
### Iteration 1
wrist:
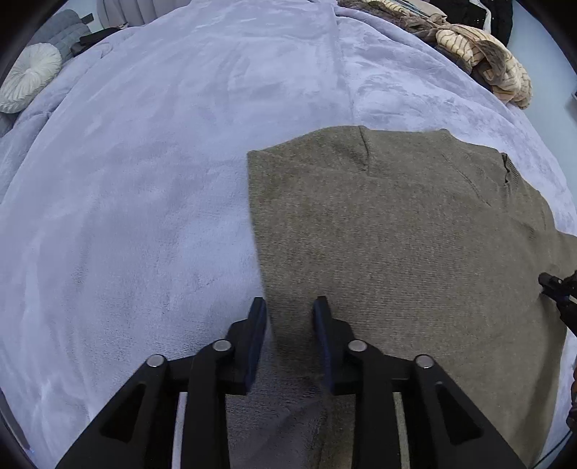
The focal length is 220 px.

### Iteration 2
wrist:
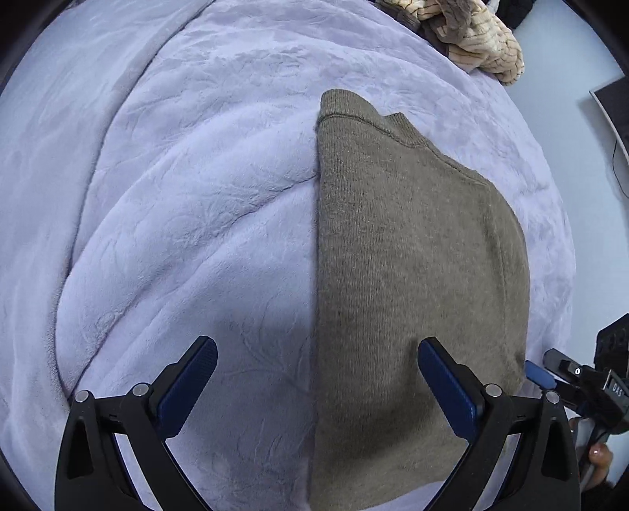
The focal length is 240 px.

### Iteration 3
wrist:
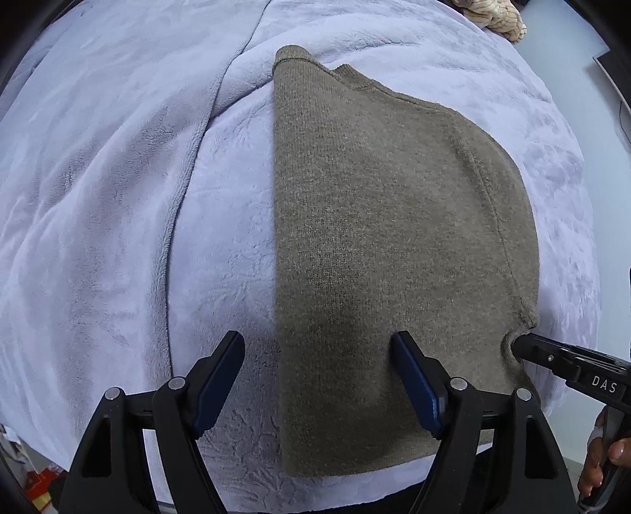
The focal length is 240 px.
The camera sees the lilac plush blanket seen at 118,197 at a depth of 0.132 meters.
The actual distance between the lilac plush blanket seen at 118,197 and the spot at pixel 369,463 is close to 0.255 meters.
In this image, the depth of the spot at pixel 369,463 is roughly 0.115 meters.
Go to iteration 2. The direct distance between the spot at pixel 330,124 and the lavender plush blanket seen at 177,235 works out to 0.127 meters.
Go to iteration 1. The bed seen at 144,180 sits 0.143 meters from the camera.
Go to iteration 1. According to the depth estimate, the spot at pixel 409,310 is 0.124 meters from the camera.
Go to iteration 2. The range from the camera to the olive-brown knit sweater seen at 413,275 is 0.138 meters.
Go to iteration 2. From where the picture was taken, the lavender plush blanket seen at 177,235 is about 0.133 meters away.
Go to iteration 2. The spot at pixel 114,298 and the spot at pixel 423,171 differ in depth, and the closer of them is the spot at pixel 114,298.
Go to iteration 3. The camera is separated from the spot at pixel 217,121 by 0.158 meters.
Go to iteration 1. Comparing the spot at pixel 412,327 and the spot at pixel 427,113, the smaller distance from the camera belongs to the spot at pixel 412,327.
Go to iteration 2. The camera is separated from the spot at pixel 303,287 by 0.153 meters.
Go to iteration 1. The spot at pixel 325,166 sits 0.159 meters from the camera.
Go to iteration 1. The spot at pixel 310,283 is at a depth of 0.127 meters.
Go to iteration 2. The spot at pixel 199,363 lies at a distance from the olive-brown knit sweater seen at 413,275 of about 0.125 meters.
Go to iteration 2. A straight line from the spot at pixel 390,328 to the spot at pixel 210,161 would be 0.154 meters long.
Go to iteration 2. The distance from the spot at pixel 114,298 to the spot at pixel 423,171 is 0.241 meters.
